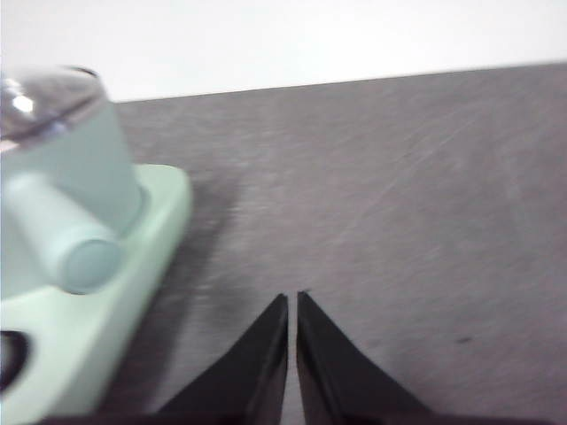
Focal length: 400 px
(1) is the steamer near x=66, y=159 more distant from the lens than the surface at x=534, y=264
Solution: no
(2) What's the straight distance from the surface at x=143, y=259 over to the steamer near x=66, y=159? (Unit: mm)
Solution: 75 millimeters
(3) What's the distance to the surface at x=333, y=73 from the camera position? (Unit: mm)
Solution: 663 millimeters
